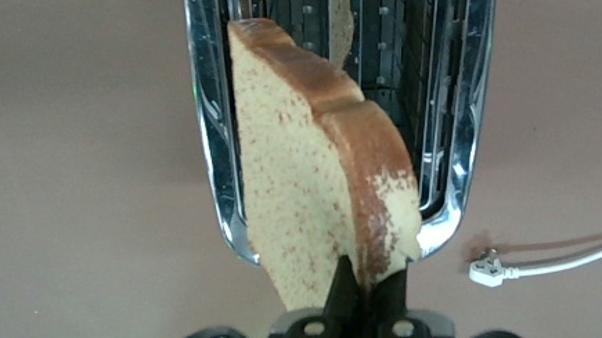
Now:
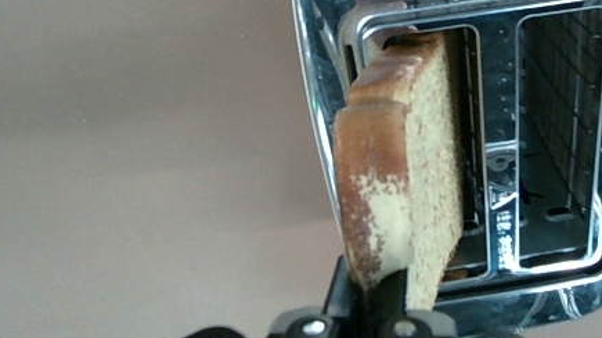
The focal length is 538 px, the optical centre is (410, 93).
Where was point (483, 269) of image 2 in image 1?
hidden
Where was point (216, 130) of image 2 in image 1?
[111, 79]
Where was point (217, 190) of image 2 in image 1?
[105, 139]
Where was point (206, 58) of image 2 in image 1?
[110, 7]
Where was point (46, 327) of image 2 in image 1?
out of view
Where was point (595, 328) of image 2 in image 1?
[458, 320]
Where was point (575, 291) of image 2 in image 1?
hidden
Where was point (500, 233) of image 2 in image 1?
hidden
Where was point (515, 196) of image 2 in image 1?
hidden
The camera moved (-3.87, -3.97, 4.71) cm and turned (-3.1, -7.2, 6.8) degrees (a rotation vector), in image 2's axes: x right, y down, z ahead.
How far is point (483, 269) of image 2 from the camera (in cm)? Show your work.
In image 1: hidden, so can't triangulate
Depth by eye ~ 27.2 cm
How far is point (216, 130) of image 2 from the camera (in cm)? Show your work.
In image 1: (111, 79)
Lens distortion: small
With the camera's turn undone = (111, 79) rotated by (3.1, 7.2, -6.8) degrees = (192, 81)
Parallax in y = 81 - 130 = -49 px
Pixels from centre = 81 - 93 = -12 px
Depth = (focal length * move down - pixels from centre * move ahead) / parallax = (538 * (-3.97) - (-12) * 4.71) / (-49) = (-2135.86 - (-56.52)) / (-49) = -2079.34 / (-49) = 42.4 cm
